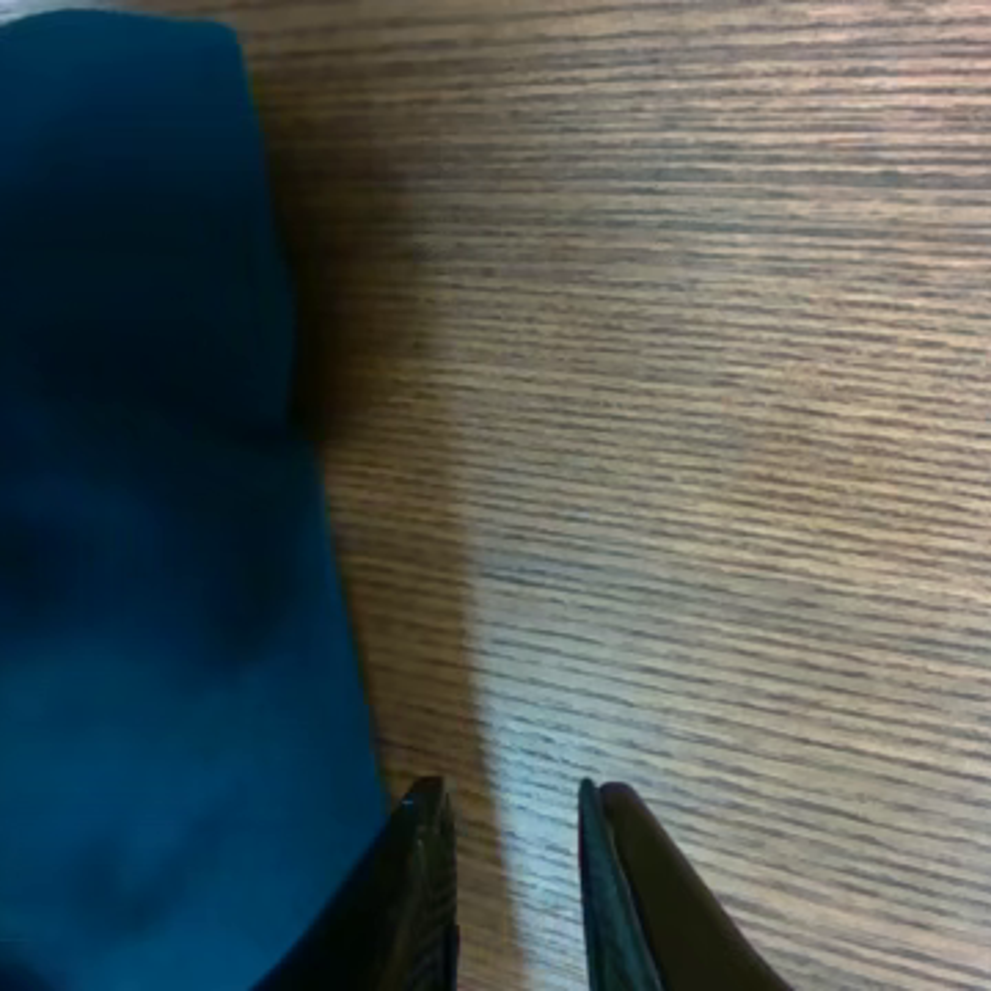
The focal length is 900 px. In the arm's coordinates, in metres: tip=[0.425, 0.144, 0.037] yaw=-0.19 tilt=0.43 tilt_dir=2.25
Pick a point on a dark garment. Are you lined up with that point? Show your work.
Dark garment: pixel (23, 774)
Where the gripper would land: (637, 674)
Error right in the picture ~ -0.101 m
Error up in the picture ~ -0.022 m
Picture right, in the arm's axes = (cos(yaw), sin(yaw)) = (cos(-0.19), sin(-0.19)) = (0.982, -0.189)
Picture up, in the arm's axes = (-sin(yaw), cos(yaw)) = (0.189, 0.982)
Move = error right * picture right + error up * picture up = -0.101 * (0.982, -0.189) + (-0.022) * (0.189, 0.982) = (-0.103, -0.003) m
New position = tip + move = (0.425, 0.144) + (-0.103, -0.003) = (0.322, 0.141) m
Length of the move = sqrt((-0.103)**2 + (-0.003)**2) = 0.103 m
Lined up (within 0.02 m)? 0.103 >= 0.02, so no
